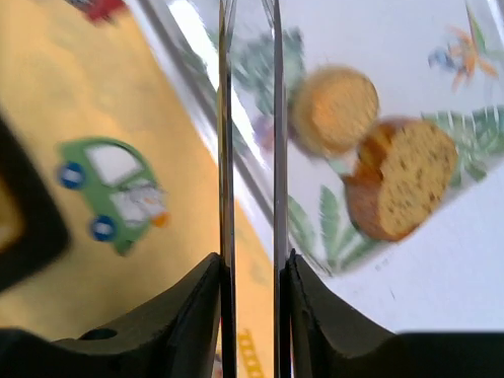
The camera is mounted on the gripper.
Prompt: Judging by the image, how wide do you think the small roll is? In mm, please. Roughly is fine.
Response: 62mm

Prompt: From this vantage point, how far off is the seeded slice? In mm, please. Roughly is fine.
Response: 327mm

